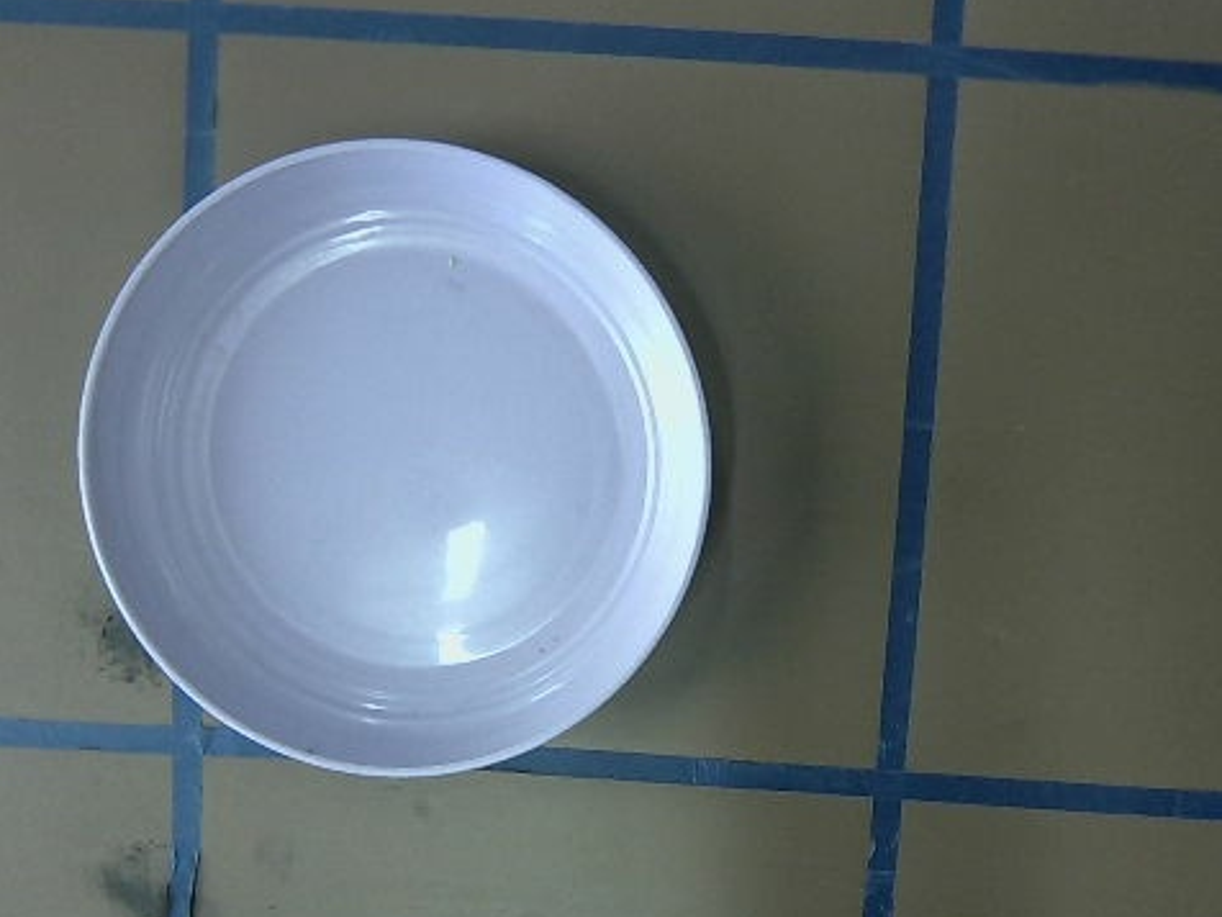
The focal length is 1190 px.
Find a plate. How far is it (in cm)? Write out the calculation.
Location: (396, 422)
Edges: (395, 142), (395, 774)
Apparent size = 774 − 142 = 632 px
Real size ≈ 20.0 cm
Depth = focal length × real size ÷ apparent size = 1190 × 20.0 ÷ 632 = 37.7 cm
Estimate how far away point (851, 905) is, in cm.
41.2
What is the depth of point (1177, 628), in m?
0.402
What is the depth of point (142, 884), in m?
0.416
